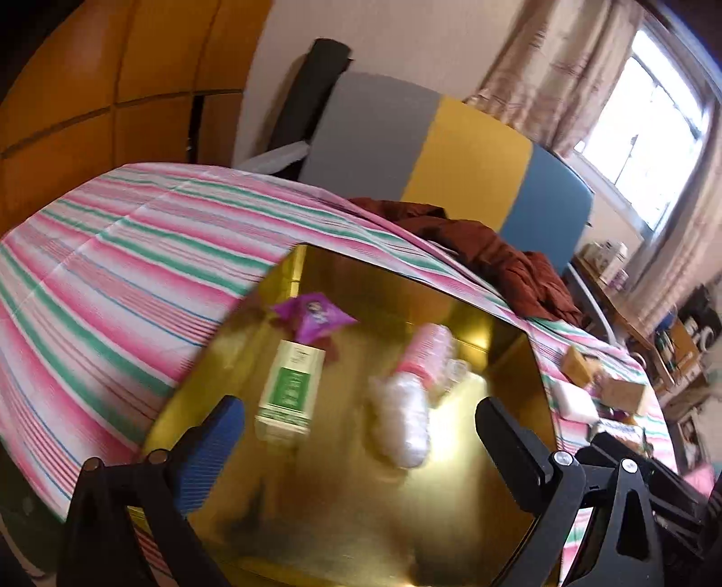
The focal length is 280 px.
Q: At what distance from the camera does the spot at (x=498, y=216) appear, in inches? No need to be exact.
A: 34 in.
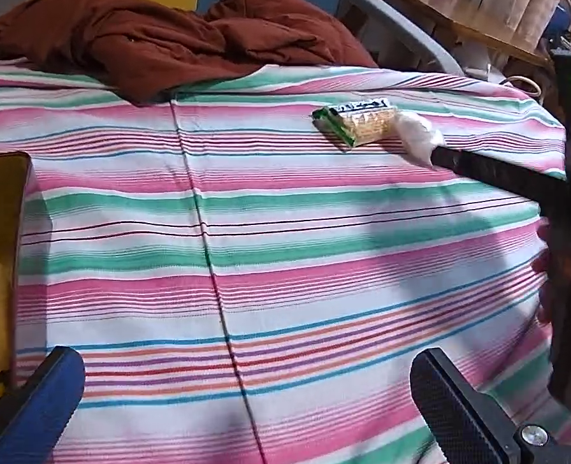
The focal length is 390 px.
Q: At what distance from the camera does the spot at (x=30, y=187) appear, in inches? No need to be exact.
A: 7 in.
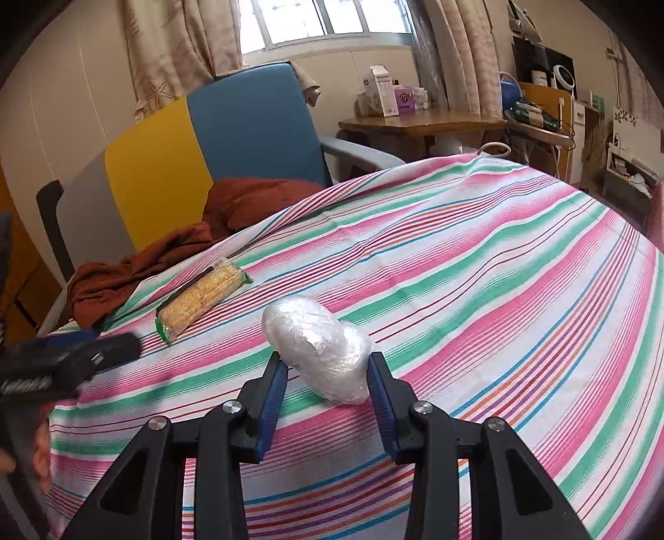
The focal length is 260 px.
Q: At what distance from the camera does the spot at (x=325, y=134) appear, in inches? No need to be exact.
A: 40 in.
